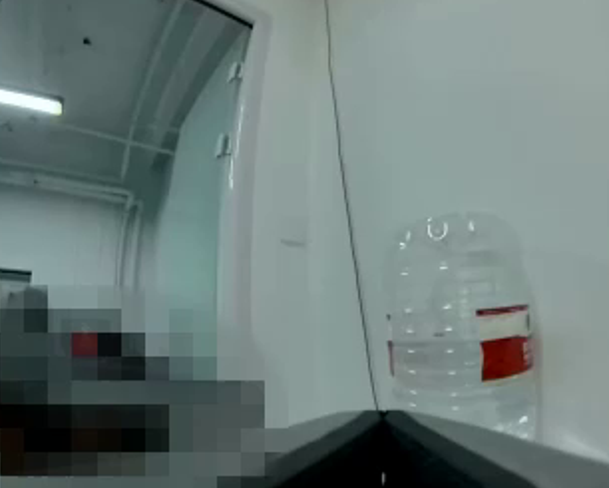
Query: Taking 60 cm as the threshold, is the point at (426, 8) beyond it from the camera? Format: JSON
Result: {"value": true}
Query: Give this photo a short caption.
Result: Gripper's view beside a pale wall
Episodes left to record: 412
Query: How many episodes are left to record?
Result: 412 episodes
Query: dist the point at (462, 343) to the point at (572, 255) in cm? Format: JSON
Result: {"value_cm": 30.6}
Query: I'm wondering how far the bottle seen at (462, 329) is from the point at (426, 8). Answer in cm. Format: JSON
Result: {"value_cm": 98.8}
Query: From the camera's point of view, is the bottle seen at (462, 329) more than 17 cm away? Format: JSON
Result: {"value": true}
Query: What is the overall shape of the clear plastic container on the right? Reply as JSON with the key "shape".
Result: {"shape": "roughly cylindrical with a rounded end"}
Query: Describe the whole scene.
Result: A clear plastic container with a red and white label is in front of a pale wall on the right, with the dark gripper at the bottom of the view. On the left, an opening shows a room with a bright ceiling light and pipes. The lower left part of the picture is hidden by pixelation.
